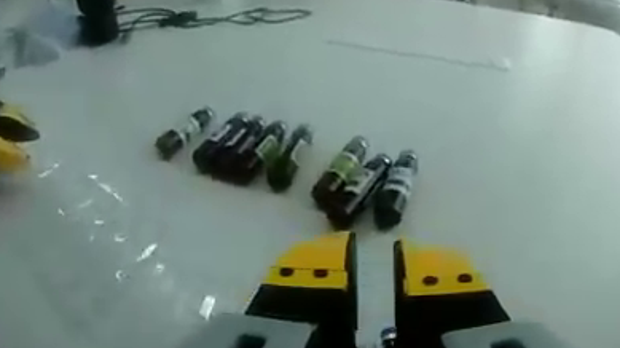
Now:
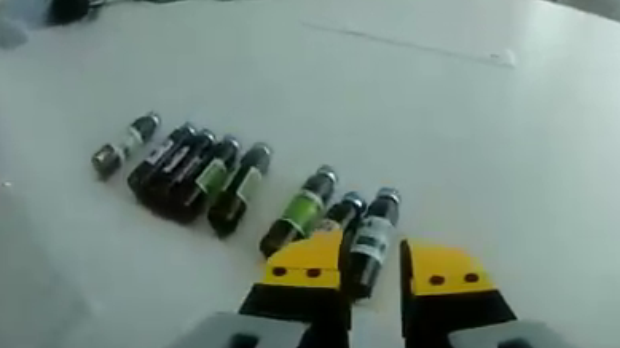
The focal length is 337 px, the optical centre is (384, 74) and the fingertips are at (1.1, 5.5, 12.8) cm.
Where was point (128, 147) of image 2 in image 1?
[188, 133]
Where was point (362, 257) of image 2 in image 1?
[393, 193]
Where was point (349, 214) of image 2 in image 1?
[380, 168]
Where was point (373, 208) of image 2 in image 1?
[399, 162]
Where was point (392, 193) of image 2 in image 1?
[413, 155]
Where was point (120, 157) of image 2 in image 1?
[182, 139]
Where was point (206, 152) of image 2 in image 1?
[259, 132]
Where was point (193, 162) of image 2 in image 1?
[250, 138]
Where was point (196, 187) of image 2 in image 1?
[255, 155]
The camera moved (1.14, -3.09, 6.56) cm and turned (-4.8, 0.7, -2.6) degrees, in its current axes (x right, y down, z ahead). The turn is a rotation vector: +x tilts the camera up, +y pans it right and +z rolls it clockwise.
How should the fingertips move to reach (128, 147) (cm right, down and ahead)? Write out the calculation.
In image 1: (188, 133)
Lens distortion: too large to triangulate
Depth by eye ~ 18.5 cm
Right of the camera ~ -18.3 cm
Down from the camera ~ 5.2 cm
Offset = (right, down, depth) - fingertips = (-18.3, 5.2, 18.5) - (1.1, 5.5, 12.8) = (-19.4, -0.3, 5.7) cm
If I closed now, would that point be between the fingertips? no
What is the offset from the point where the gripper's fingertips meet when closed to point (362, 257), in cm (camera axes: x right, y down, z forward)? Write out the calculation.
In image 1: (393, 193)
Lens distortion: too large to triangulate
Depth by eye ~ 14.7 cm
Right of the camera ~ -1.1 cm
Down from the camera ~ 8.9 cm
Offset = (right, down, depth) - fingertips = (-1.1, 8.9, 14.7) - (1.1, 5.5, 12.8) = (-2.2, 3.4, 1.9) cm
If I closed now, would that point be between the fingertips? no
